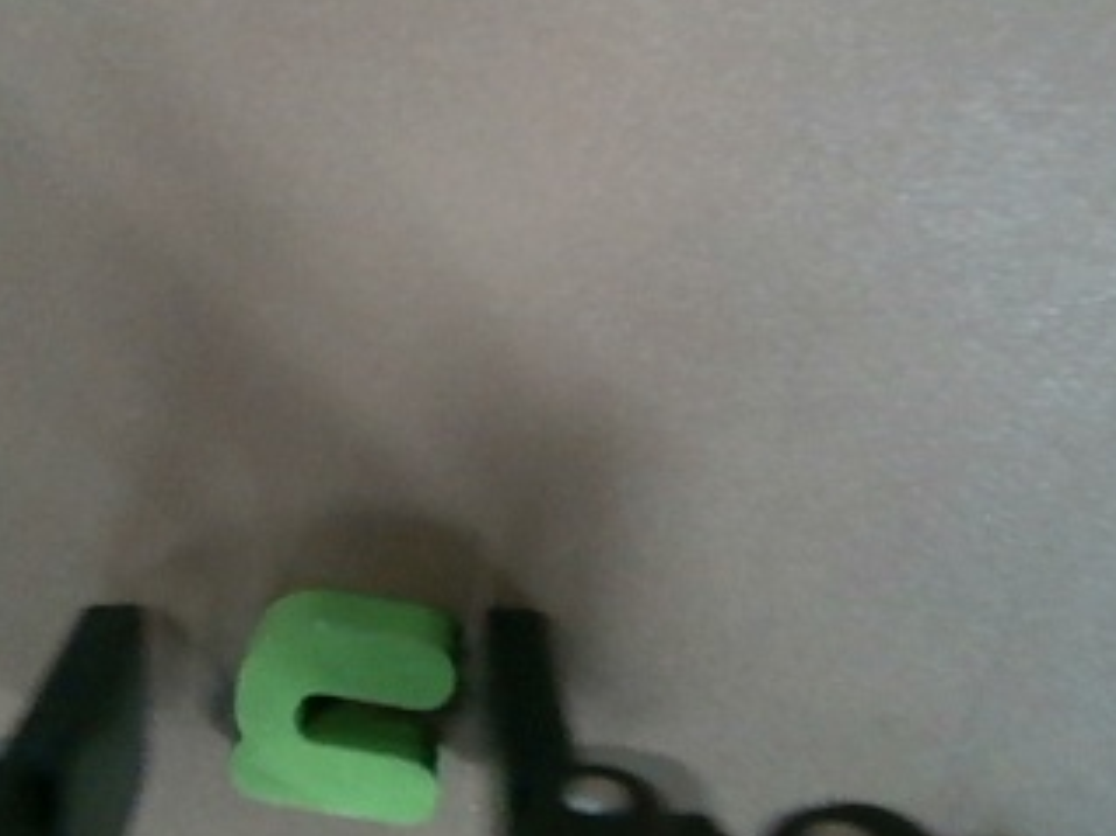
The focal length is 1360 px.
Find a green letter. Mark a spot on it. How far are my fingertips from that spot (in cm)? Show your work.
Where the fingertips would meet: pixel (303, 734), depth: about 16.4 cm
Green letter: pixel (348, 701), depth: about 15.5 cm
Forward = object depth - fingertip depth = 15.5 - 16.4 = -0.9 cm
Right of the fingertips: about 0.6 cm
Down from the fingertips: about -0.7 cm
Straight-line distance = sqrt(forward^2 + right^2 + down^2) = sqrt((-0.9)^2 + 0.6^2 + (-0.7)^2) = 1.3 cm
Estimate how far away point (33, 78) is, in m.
0.146
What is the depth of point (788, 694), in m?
0.153
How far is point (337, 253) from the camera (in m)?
0.147
